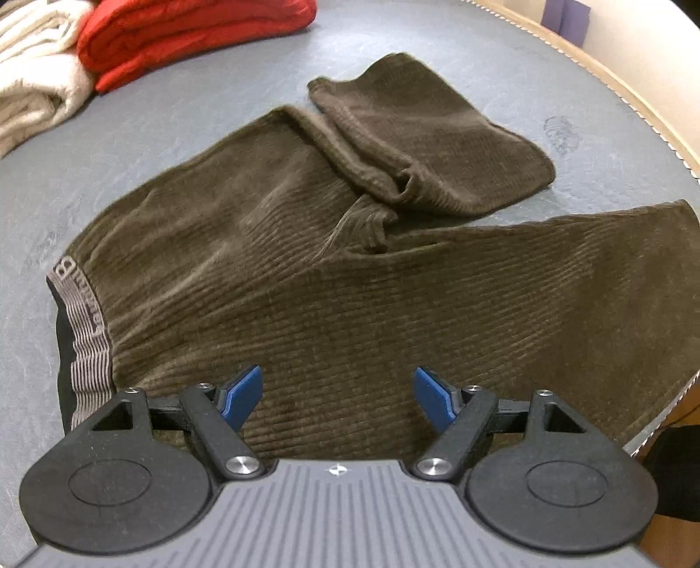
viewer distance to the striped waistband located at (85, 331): 9.7 in
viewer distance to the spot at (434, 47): 22.2 in
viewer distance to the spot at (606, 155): 15.5 in
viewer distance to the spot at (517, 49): 24.5 in
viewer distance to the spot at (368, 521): 1.9 in
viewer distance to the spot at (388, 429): 9.0 in
